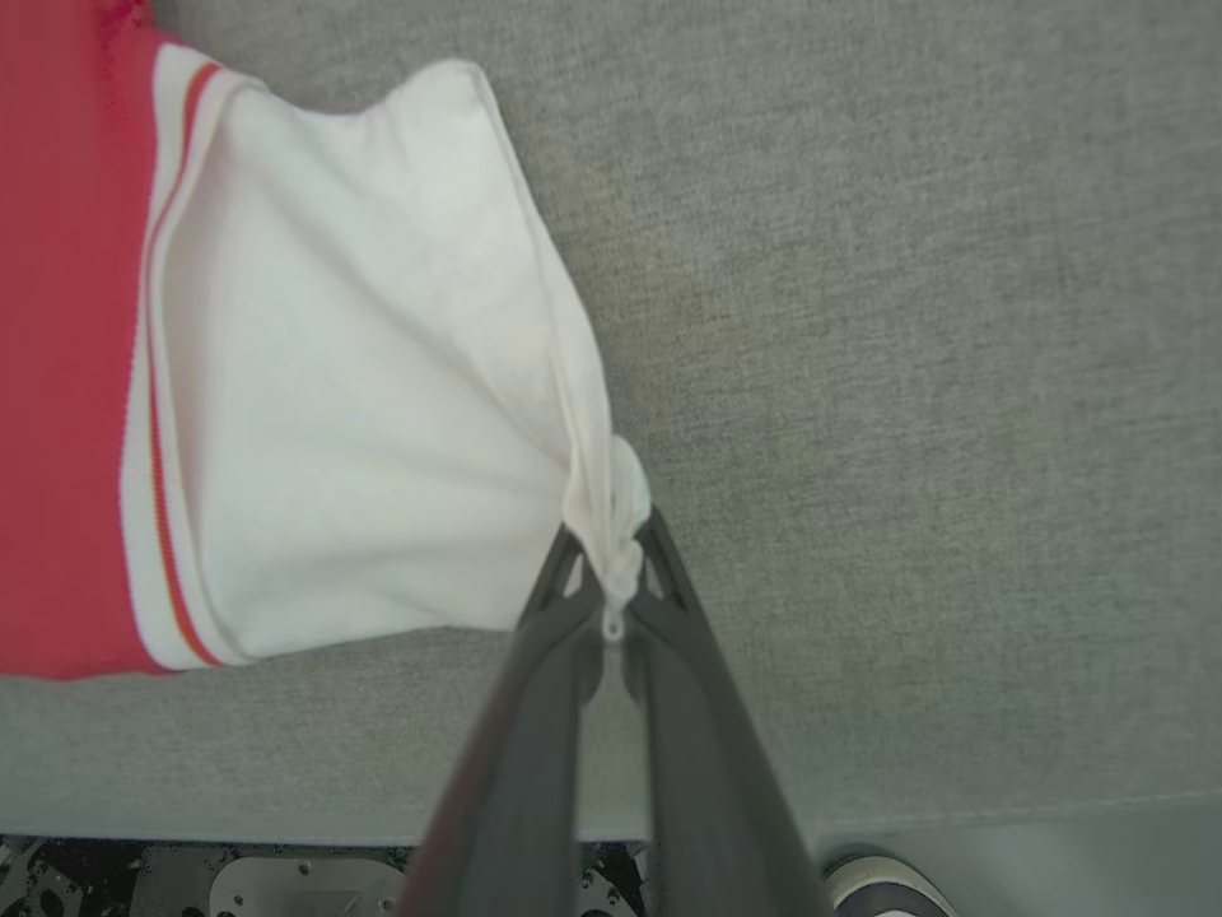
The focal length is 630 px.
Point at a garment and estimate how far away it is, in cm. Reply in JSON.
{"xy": [122, 383], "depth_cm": 12.5}
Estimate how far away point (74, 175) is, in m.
0.12
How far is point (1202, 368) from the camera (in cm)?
11.1
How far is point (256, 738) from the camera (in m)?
0.16
